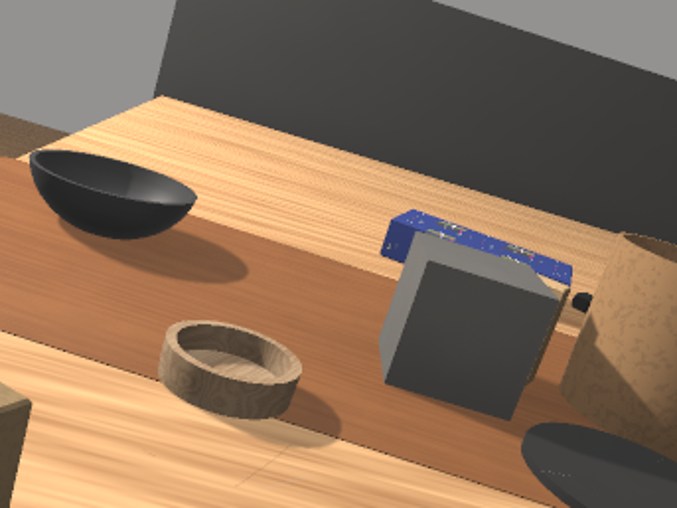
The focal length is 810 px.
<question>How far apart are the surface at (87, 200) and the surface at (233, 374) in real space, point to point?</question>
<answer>15.0 cm</answer>
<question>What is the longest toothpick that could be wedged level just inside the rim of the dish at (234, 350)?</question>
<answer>4.5 cm</answer>
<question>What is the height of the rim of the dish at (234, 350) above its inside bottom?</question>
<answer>1.1 cm</answer>
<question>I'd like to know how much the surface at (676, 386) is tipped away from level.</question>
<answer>88°</answer>
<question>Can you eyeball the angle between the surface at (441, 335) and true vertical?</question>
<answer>0°</answer>
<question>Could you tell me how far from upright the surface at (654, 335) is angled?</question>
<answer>1°</answer>
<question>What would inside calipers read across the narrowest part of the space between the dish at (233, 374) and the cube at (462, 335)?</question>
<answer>5.6 cm</answer>
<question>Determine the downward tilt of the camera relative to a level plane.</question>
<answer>13°</answer>
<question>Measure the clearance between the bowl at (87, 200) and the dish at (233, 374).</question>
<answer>11.4 cm</answer>
